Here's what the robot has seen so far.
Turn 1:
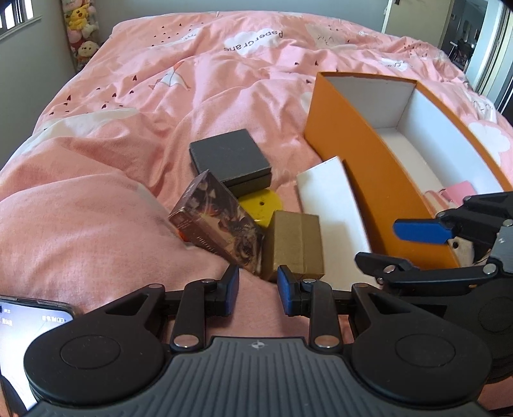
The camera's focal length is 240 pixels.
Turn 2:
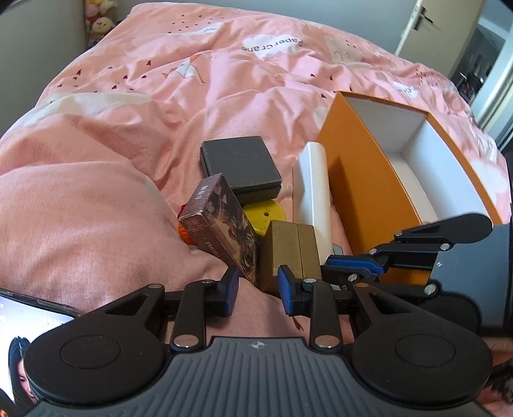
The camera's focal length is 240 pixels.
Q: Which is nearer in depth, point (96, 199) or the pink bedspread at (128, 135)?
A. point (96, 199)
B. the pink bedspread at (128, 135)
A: A
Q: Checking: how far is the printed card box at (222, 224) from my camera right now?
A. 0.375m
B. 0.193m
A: B
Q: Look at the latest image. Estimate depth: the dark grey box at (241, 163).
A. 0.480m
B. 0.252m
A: B
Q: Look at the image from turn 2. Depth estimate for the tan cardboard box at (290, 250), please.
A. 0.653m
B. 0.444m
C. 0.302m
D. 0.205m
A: D
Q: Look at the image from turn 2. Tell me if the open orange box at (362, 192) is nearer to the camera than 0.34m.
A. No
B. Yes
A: B
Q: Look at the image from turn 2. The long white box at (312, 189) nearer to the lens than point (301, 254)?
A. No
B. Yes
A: A
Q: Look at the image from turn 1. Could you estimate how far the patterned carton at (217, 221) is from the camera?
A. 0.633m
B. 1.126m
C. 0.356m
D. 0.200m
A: D
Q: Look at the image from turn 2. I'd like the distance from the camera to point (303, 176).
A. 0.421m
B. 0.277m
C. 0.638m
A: B
